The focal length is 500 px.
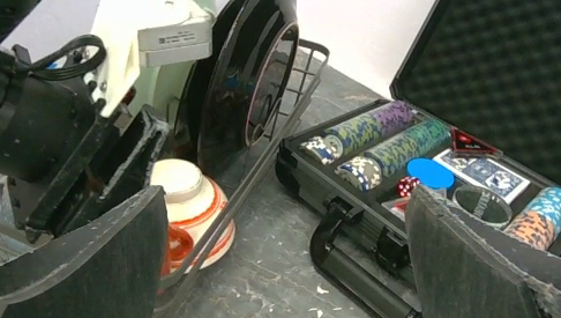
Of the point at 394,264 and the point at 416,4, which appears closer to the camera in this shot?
the point at 394,264

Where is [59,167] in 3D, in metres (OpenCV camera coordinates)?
(-0.113, 0.004, 0.258)

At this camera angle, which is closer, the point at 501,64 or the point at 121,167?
the point at 121,167

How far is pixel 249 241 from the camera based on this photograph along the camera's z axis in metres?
0.49

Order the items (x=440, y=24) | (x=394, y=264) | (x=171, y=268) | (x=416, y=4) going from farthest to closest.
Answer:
(x=416, y=4)
(x=440, y=24)
(x=394, y=264)
(x=171, y=268)

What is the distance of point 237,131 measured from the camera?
465mm

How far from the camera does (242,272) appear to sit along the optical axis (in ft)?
1.52

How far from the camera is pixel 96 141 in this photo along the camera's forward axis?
25.5 centimetres

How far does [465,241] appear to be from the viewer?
9.9 cm

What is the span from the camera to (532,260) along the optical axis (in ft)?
0.29

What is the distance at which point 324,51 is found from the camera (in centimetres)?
60.4

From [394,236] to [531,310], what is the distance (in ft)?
1.24

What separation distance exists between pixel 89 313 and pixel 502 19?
0.61 m

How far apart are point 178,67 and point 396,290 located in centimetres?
29.6

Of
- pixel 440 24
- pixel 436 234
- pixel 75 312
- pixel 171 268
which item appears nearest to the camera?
pixel 75 312

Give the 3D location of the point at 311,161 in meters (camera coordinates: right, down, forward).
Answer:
(0.031, 0.002, 0.507)

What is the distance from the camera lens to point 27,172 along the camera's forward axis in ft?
0.85

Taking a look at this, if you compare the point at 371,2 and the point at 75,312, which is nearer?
the point at 75,312

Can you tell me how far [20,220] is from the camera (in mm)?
268

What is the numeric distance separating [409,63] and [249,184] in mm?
303

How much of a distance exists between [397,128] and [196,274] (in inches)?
11.41

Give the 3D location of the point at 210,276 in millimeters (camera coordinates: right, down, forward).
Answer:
(-62, 105, 452)
